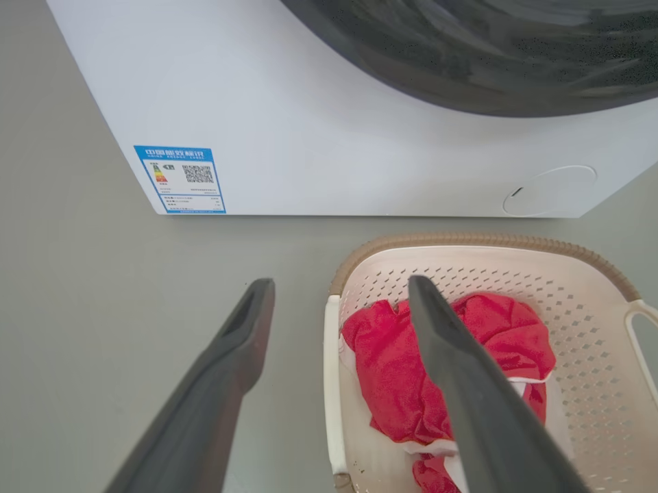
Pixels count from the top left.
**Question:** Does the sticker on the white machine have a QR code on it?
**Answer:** Yes, there is a QR code on the sticker.

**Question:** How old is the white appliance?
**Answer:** The photo can't show how old the appliance is.

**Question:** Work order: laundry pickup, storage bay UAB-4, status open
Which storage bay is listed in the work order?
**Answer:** UAB-4

**Question:** What's the depth of pixel (x=419, y=456) in this frame?
**Answer:** 0.316 metres

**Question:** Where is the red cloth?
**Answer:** The red cloth is in the light-coloured basket.

